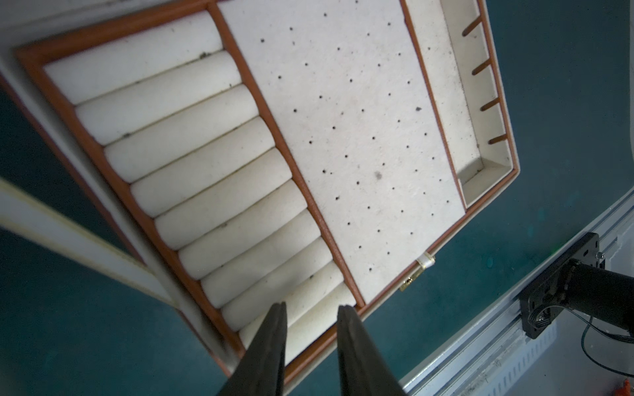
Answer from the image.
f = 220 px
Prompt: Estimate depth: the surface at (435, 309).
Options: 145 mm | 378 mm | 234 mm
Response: 234 mm

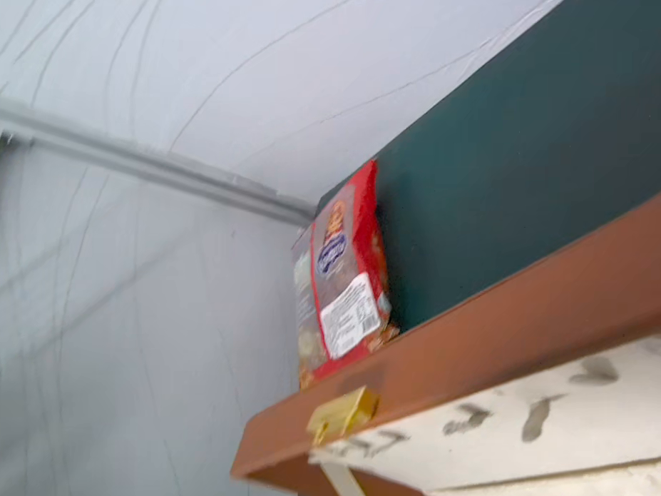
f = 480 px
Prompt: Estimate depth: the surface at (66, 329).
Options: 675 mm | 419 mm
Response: 675 mm

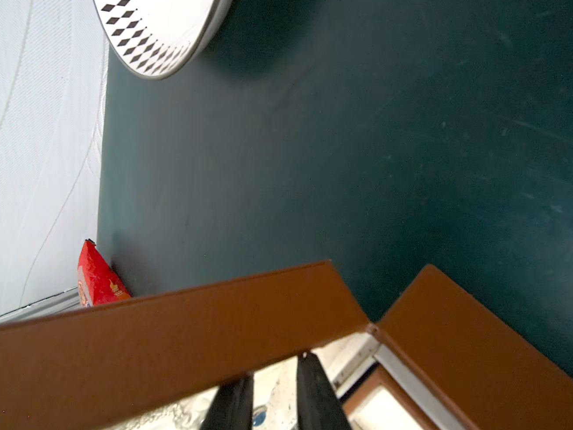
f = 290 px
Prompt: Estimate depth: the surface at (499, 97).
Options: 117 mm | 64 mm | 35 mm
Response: 117 mm

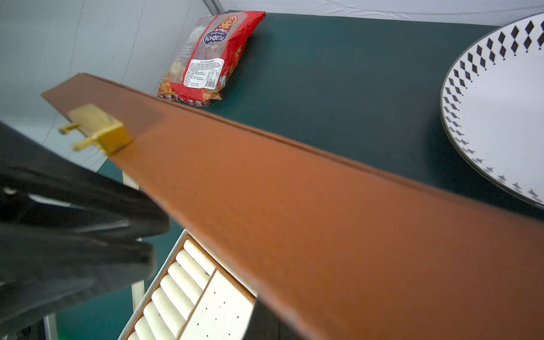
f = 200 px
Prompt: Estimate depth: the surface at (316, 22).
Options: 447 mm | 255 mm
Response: 447 mm

